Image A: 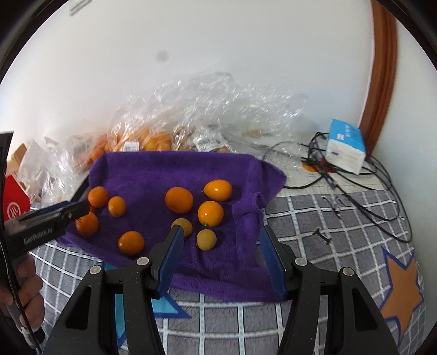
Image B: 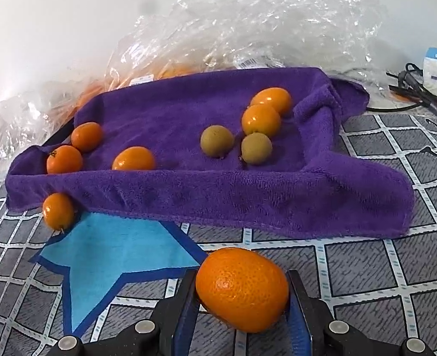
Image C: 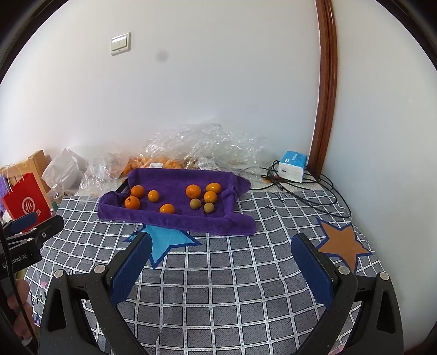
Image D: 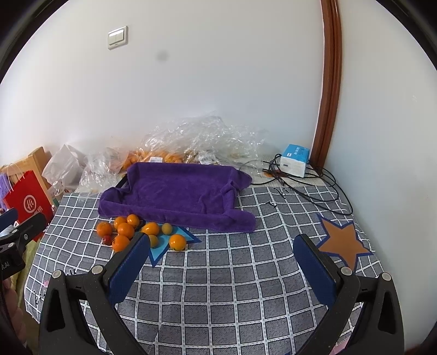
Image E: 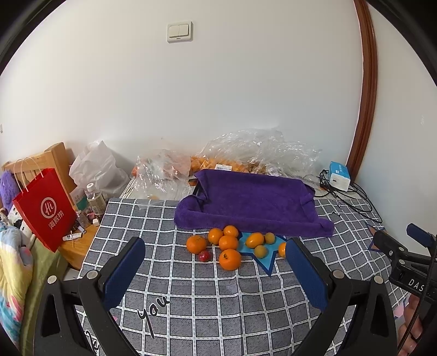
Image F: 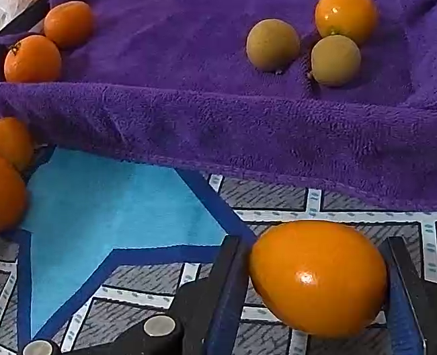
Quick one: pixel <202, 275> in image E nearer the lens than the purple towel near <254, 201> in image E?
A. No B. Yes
B
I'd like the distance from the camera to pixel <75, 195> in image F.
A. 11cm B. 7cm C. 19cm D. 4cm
C
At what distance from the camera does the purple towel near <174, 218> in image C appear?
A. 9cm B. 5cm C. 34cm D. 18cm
C
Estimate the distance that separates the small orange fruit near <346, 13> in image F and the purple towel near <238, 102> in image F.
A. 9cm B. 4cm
A
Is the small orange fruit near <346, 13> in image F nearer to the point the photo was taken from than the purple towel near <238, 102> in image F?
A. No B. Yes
A
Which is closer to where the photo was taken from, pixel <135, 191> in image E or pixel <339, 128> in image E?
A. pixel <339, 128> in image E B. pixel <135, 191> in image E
B
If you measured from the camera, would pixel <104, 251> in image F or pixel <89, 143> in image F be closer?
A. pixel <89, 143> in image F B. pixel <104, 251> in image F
B
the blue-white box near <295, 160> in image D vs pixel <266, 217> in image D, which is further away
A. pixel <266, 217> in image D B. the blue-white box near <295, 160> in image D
B
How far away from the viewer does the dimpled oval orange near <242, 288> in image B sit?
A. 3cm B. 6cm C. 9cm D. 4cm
C
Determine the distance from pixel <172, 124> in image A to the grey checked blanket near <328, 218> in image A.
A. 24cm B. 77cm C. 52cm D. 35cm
D
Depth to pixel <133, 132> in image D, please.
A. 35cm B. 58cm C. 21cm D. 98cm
B
